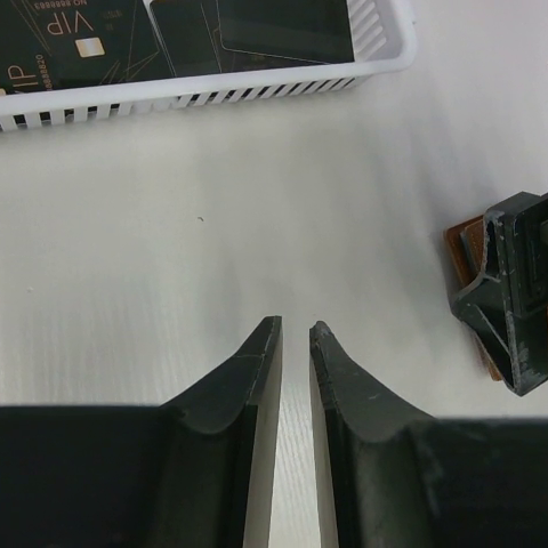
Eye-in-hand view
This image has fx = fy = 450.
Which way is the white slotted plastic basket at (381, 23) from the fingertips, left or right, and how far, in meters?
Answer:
0.05 meters to the right to line up with the white slotted plastic basket at (381, 23).
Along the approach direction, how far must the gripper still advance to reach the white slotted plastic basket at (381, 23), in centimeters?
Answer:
About 20 centimeters, forward only.
